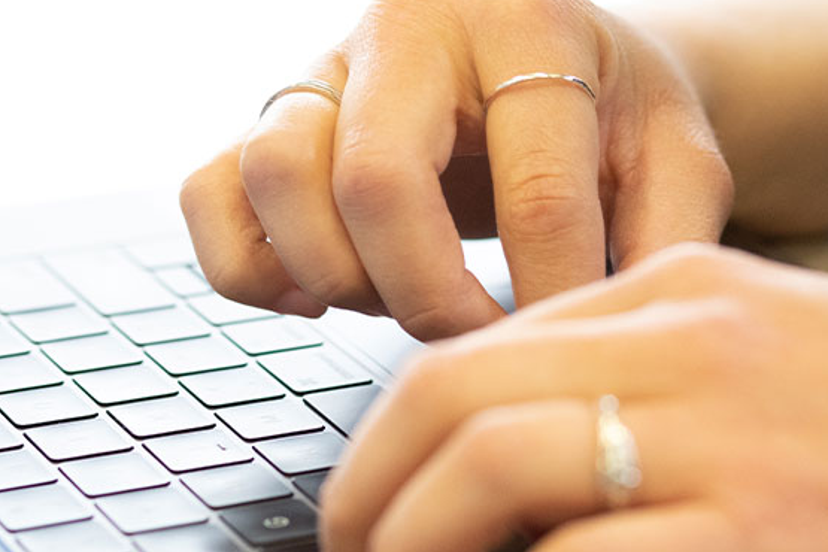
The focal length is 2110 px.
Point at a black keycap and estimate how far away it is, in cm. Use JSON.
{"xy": [111, 281], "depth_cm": 43.6}
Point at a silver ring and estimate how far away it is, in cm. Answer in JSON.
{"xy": [615, 455], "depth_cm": 29.4}
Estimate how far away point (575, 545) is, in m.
0.286
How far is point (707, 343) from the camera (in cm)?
30.3
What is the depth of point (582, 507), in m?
0.296
